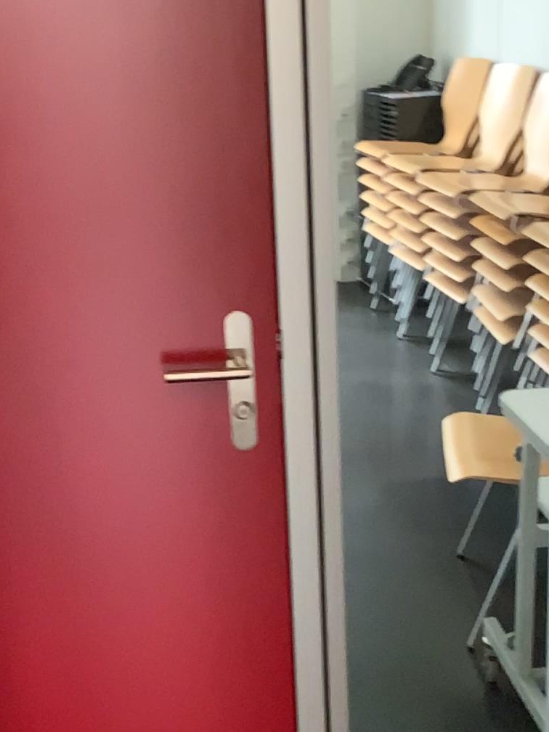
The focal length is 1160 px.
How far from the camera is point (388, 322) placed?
363 cm

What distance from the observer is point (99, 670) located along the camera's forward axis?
6.32 ft

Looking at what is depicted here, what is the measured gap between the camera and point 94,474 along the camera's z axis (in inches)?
71.5

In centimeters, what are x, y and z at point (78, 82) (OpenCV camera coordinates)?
(-28, -40, 163)

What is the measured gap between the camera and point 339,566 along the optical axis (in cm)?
332

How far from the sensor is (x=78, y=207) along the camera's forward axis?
1686 millimetres

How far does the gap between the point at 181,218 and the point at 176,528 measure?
1.65 feet

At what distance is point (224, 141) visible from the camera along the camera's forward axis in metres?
1.70

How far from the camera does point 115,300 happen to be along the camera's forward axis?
5.69 ft

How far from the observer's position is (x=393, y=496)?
145 inches

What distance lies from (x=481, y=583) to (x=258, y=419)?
4.81ft

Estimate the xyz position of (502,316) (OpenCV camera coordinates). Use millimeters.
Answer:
(702, -153, 3557)

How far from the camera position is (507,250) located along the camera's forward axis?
3634 mm

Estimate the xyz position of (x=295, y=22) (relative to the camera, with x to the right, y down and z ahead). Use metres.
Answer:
(0.03, -0.49, 1.65)
